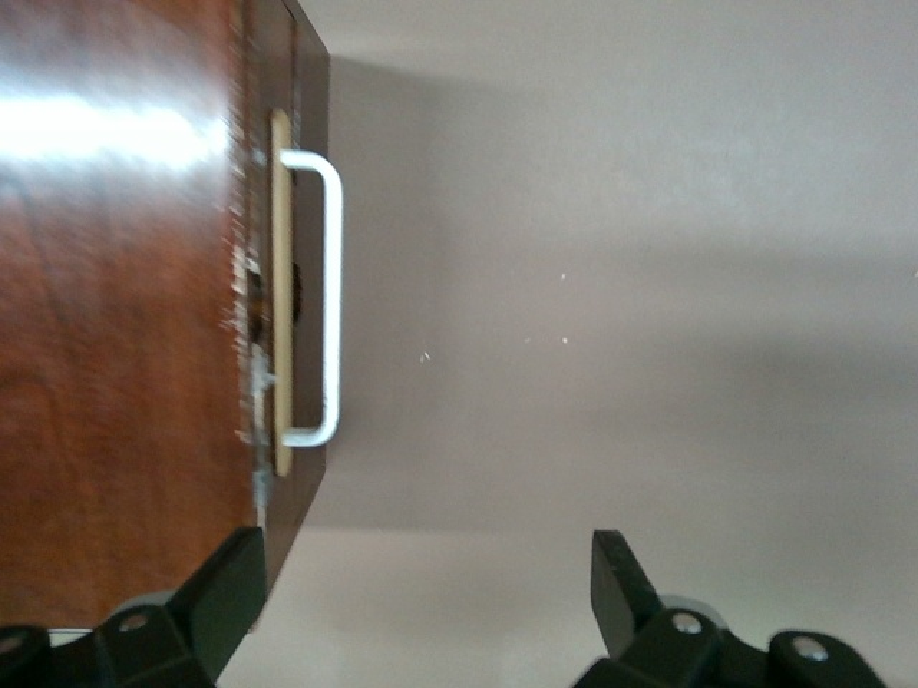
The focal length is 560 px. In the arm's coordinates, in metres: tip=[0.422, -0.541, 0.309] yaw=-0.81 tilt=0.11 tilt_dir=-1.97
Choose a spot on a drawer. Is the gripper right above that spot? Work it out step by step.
Drawer: at (283, 293)
Going straight down, the gripper lands at: (435, 354)
Error right in the image ≈ -0.080 m
Error up in the image ≈ 0.068 m
Image right, in the arm's axes = (cos(yaw), sin(yaw)) = (cos(-0.81), sin(-0.81)) = (0.689, -0.724)
Image up, in the arm's axes = (-sin(yaw), cos(yaw)) = (0.724, 0.689)
Move = error right × image right + error up × image up = -0.080 × (0.689, -0.724) + 0.068 × (0.724, 0.689) = (-0.006, 0.105) m
New position = tip + move = (0.422, -0.541) + (-0.006, 0.105) = (0.416, -0.436) m
Distance to move = √((-0.006)² + 0.105²) = 0.105 m
Lined up (within 0.02 m)? 0.105 ≥ 0.02, so no
